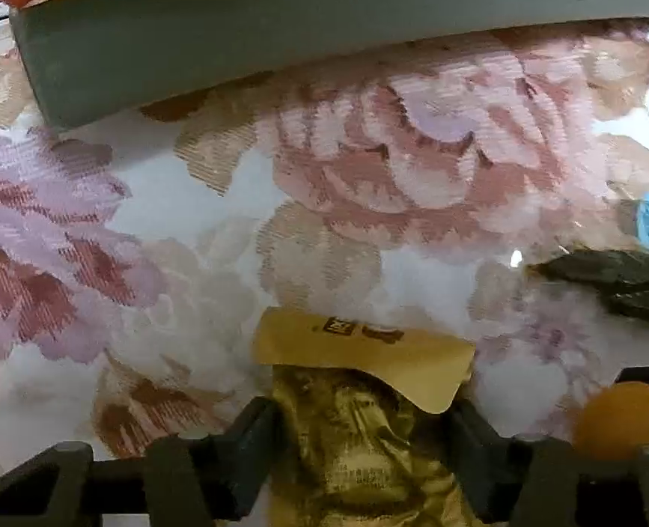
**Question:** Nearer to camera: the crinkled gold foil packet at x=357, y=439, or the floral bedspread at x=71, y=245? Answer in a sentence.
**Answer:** The crinkled gold foil packet is closest.

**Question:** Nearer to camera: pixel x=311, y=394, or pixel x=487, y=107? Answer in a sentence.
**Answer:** Pixel x=311, y=394 is closest.

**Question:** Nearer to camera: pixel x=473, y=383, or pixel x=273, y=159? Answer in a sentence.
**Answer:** Pixel x=473, y=383 is closest.

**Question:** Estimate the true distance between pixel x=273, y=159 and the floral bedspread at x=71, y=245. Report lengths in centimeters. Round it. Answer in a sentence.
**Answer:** My estimate is 7 cm.

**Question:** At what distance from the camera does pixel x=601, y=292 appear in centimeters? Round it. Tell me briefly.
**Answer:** Estimated at 18 cm.

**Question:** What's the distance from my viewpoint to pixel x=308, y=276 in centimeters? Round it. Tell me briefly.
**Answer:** 18 cm from the camera.

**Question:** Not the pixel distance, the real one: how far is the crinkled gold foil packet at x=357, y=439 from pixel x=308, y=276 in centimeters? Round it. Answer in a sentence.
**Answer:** I get 6 cm.

